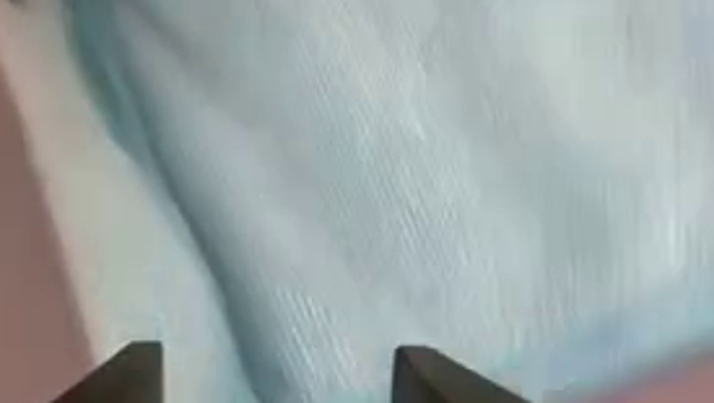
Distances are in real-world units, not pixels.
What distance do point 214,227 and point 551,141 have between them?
8.3 centimetres

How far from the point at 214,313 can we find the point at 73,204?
0.159 ft

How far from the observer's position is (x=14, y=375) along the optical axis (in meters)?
0.203

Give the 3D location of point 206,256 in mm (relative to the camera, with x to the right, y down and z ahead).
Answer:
(-38, 14, 206)

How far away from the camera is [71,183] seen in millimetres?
214

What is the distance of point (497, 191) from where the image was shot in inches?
8.26

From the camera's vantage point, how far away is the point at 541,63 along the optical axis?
0.219 metres

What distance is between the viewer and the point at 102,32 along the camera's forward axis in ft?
0.744

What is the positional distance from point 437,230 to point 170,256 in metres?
0.065

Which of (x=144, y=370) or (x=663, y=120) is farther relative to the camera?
(x=663, y=120)

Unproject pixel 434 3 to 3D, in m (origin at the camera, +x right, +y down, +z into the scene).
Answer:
(0.019, -0.050, 0.226)

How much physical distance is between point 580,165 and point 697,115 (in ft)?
0.093

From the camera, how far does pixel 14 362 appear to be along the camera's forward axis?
20.4 centimetres

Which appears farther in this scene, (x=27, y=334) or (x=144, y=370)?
(x=27, y=334)

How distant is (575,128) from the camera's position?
0.214 meters

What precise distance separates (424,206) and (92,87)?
0.309 feet

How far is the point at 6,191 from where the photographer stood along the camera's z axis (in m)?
0.219

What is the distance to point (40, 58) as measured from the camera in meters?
0.226

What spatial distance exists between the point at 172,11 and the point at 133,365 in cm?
15.5

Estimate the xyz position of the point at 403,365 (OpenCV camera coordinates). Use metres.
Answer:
(0.005, 0.019, 0.102)
